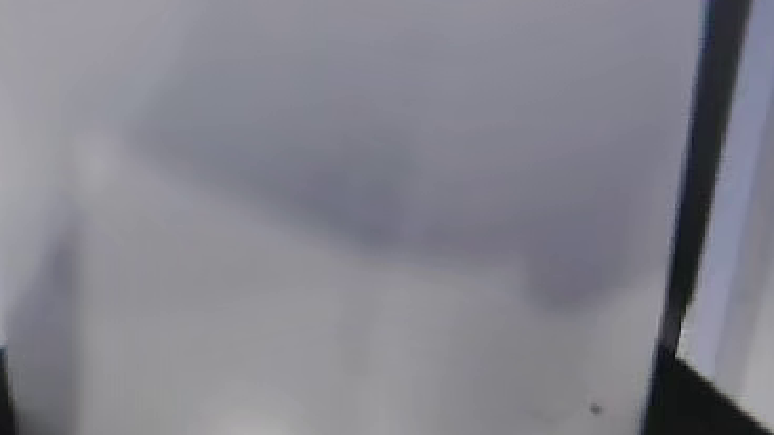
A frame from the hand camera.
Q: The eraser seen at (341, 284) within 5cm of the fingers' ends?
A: yep
